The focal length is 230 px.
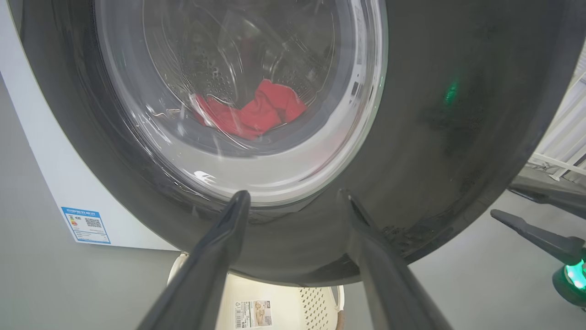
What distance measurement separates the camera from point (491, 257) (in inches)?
30.85

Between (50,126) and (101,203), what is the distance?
0.159 metres

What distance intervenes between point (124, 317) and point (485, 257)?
107.8 centimetres

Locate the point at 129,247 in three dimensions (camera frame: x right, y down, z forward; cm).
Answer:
(-37.2, 19.8, 50.2)

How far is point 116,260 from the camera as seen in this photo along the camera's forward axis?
472 millimetres

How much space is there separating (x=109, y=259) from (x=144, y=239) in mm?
91

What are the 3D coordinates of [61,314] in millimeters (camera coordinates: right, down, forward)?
(-413, 274, 372)

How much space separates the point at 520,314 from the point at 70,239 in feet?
3.990

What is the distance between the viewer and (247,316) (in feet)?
1.475

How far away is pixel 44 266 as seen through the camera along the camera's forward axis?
42.1cm

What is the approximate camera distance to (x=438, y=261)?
2.330ft

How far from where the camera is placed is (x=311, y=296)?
0.470 meters

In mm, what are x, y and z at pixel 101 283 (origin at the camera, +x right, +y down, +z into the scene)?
(-381, 244, 432)

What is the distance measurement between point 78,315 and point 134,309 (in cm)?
9.4

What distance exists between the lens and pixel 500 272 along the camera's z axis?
28.94 inches

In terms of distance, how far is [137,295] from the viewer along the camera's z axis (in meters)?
0.432

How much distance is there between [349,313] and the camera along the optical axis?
505 millimetres
